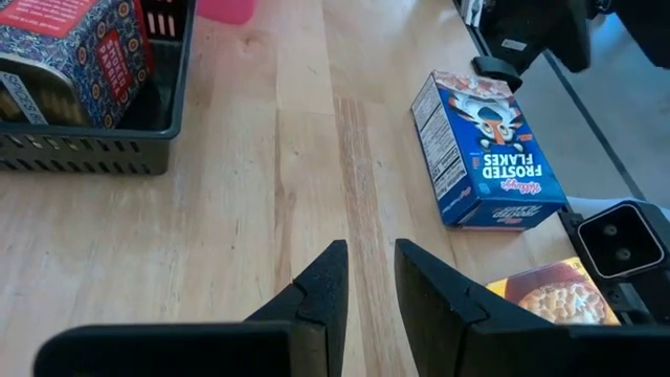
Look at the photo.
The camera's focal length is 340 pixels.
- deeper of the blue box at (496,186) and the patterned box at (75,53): the blue box
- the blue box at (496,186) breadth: 8 cm
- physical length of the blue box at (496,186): 12 cm
